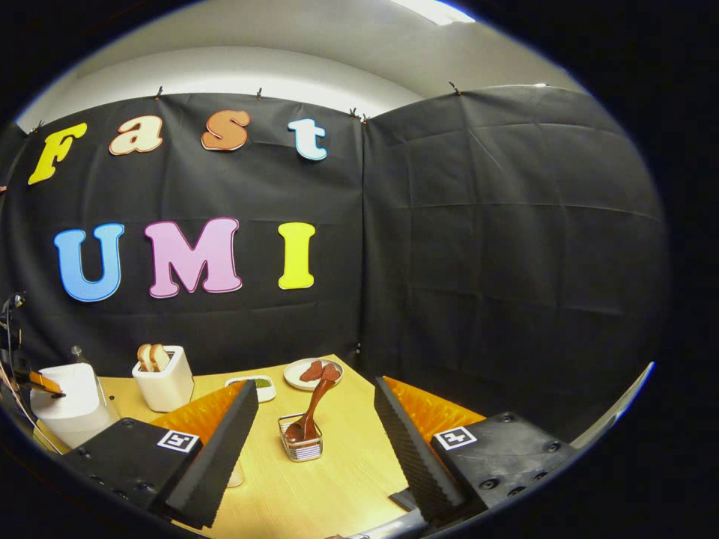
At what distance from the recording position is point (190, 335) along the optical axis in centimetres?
70.2

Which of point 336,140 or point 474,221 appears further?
point 336,140

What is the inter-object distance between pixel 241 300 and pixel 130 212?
0.596m

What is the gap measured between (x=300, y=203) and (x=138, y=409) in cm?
107.8

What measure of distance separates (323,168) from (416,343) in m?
1.005

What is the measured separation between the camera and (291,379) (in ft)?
2.219

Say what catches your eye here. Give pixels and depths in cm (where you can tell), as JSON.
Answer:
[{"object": "tabletop", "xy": [322, 486]}, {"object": "chopstick holder", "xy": [300, 438], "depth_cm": 34.7}, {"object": "wooden spoon", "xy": [314, 407], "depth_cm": 40.8}]

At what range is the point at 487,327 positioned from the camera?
79.8cm

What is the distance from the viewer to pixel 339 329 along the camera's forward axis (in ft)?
3.669

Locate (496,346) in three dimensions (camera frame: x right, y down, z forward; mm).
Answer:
(535, 319, 761)

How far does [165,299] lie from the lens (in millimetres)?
645

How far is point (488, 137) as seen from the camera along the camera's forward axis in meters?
0.738

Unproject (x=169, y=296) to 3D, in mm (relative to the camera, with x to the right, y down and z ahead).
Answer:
(-668, 107, 655)

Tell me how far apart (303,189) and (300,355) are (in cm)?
83.7

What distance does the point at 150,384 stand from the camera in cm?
35.5

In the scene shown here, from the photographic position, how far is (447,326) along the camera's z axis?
91.5 centimetres

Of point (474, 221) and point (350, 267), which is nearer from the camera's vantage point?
point (474, 221)

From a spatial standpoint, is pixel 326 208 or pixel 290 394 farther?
pixel 326 208
